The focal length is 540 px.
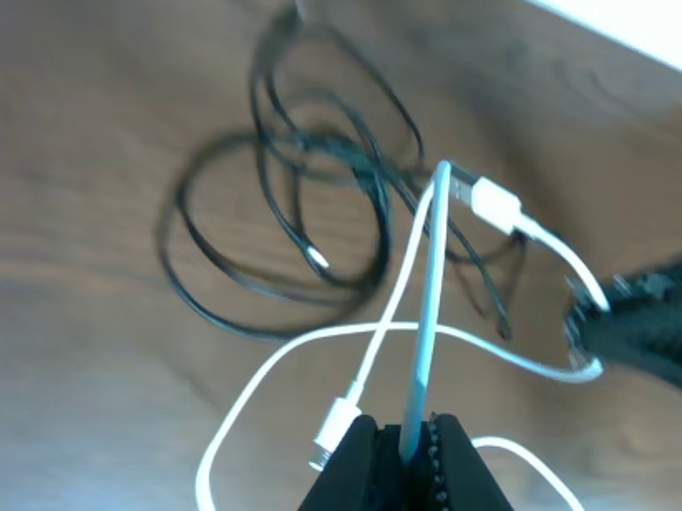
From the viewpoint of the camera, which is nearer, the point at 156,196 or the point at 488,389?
the point at 156,196

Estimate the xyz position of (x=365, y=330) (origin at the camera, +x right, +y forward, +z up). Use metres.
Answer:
(0.022, 0.457, -0.064)

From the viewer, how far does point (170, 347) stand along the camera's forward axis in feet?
1.24

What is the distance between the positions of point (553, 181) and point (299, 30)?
1.103 ft

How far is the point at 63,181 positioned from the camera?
360mm

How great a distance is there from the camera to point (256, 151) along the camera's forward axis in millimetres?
428

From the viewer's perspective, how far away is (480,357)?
51.8cm

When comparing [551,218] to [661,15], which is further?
[661,15]

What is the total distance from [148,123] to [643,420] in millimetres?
650

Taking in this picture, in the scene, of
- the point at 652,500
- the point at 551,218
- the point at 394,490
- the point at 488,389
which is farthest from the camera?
the point at 652,500

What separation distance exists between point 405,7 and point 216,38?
0.20 meters

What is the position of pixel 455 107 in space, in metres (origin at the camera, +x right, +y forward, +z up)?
(0.118, 0.542, 0.152)

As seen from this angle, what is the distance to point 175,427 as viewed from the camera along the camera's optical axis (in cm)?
37.4

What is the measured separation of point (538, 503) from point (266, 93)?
1.562 ft

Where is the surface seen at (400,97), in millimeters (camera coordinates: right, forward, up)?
(57, 508, 150)

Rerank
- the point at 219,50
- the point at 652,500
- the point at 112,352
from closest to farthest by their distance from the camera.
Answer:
the point at 112,352
the point at 219,50
the point at 652,500

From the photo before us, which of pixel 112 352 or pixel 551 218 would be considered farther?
pixel 551 218

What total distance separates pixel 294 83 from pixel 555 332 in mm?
380

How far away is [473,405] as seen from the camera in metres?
0.51

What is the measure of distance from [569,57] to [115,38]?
1.746 ft

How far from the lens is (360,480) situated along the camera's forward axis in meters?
0.07

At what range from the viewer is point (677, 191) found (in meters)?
0.76

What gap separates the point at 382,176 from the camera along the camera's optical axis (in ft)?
1.59
